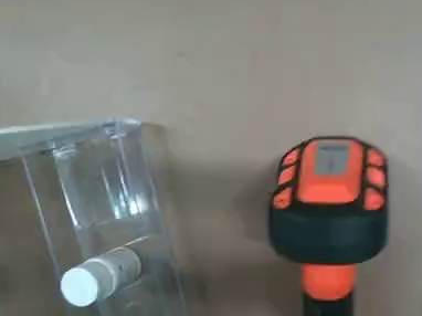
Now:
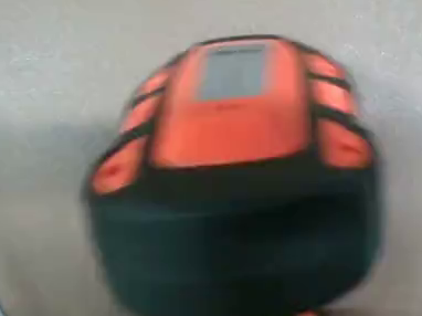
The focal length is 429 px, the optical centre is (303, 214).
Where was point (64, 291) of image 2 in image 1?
[214, 263]
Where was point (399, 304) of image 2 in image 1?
[408, 295]
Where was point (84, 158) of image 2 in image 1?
[242, 190]
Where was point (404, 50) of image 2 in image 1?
out of view
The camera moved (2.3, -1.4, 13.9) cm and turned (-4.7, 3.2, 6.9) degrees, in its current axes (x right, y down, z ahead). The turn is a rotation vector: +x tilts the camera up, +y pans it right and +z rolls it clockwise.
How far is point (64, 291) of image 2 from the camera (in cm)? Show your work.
Same point in image 1: (214, 263)
Lens distortion: small
Without the rotation = (214, 263) rotated by (4.7, -3.2, -6.9) degrees = (194, 240)
Shift in x = 194 − 64 = 130 px
Pixels from centre = 194 − 303 = -109 px
Depth = (focal length × move right − pixels from centre × move ahead) / shift = (429 × 2.3 − (-109) × 13.9) / 130 = (986.7 − (-1515.1)) / 130 = 2501.8 / 130 = 19.2 cm
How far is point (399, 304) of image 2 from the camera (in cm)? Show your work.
Same point in image 1: (408, 295)
Lens distortion: small
Without the rotation = (408, 295) rotated by (4.7, -3.2, -6.9) degrees = (389, 247)
Shift in y = 247 − 304 = -57 px
Pixels from centre = 247 − 214 = 33 px
Depth = (focal length × move down − pixels from centre × move ahead) / shift = (429 × (-1.4) − 33 × 13.9) / (-57) = (-600.6 − 458.7) / (-57) = -1059.3 / (-57) = 18.6 cm
